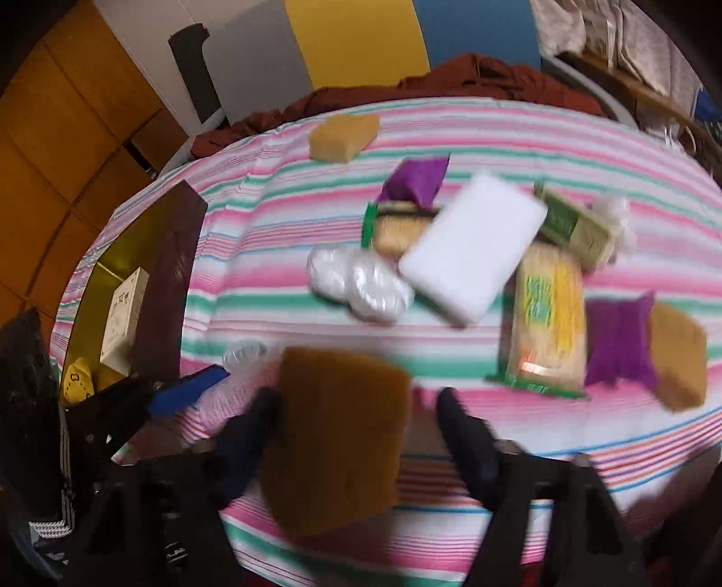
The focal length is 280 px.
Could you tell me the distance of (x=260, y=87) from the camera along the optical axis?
685 millimetres

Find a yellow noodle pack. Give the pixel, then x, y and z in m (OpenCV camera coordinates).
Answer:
(544, 321), at (0.108, 0.003, 0.131)

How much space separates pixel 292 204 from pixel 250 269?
0.082m

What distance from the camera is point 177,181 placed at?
44.3 centimetres

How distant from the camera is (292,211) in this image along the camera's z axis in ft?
0.847

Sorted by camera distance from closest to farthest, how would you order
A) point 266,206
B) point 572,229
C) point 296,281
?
point 572,229 → point 296,281 → point 266,206

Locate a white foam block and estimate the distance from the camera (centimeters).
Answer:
(472, 249), 14.8 centimeters

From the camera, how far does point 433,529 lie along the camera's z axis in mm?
114

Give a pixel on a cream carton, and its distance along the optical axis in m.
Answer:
(123, 325), 0.183 m

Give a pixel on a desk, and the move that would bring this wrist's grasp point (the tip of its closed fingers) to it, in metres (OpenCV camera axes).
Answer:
(280,217), offset (-0.076, -0.134, 0.129)

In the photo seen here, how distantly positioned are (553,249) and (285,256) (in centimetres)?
21.1

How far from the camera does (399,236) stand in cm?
18.5

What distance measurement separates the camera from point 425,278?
155 mm

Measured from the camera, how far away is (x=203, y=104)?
0.791 m

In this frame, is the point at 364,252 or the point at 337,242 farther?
the point at 337,242

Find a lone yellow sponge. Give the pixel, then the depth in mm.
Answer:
[344,137], 249 mm

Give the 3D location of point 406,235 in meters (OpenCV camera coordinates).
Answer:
(0.035, -0.055, 0.183)

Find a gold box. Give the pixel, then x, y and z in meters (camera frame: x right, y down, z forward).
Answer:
(172, 280), at (-0.184, -0.035, 0.233)

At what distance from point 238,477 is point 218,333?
0.561ft

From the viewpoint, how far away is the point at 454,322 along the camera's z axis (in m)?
0.167

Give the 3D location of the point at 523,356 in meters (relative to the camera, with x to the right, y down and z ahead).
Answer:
(0.090, 0.022, 0.128)

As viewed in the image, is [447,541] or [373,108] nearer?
[447,541]

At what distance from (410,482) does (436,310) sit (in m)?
0.107
